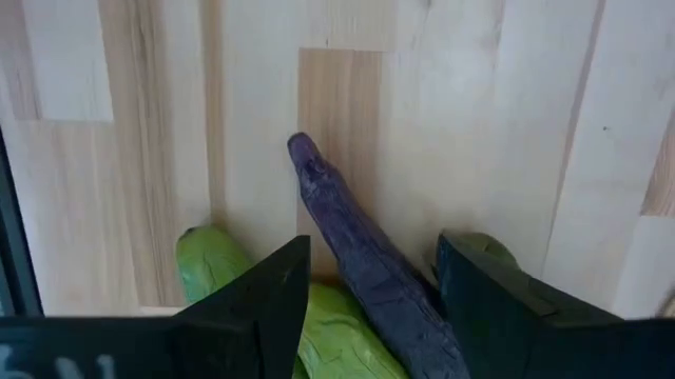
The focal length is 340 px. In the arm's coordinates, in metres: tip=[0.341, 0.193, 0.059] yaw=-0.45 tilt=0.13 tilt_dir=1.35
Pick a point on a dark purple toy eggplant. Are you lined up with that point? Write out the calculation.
Dark purple toy eggplant: pixel (363, 262)
Spot straight below the gripper: (367, 200)
Error right in the image: about -0.002 m
Error up in the image: about -0.022 m
Image right, in the arm's axes = (cos(yaw), sin(yaw)) = (cos(-0.45), sin(-0.45)) = (0.900, -0.435)
Image up, in the arm's axes = (-sin(yaw), cos(yaw)) = (0.435, 0.900)
Move = error right * image right + error up * image up = -0.002 * (0.900, -0.435) + (-0.022) * (0.435, 0.900) = (-0.011, -0.019) m
Goal = tip + move = (0.341, 0.193) + (-0.011, -0.019) = (0.330, 0.174) m
Distance to move = sqrt((-0.011)^2 + (-0.019)^2) = 0.022 m
Lined up (within 0.02 m)? 0.022 >= 0.02, so no
